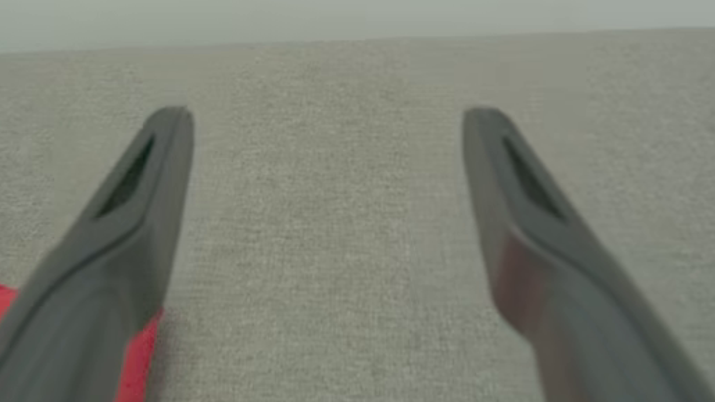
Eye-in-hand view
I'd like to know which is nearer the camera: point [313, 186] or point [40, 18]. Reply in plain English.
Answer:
Point [313, 186] is the nearer one.
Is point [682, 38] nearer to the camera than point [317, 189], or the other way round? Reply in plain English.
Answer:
Point [317, 189] is nearer.
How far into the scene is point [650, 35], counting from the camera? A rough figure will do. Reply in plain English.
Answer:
It's roughly 506 mm from the lens.
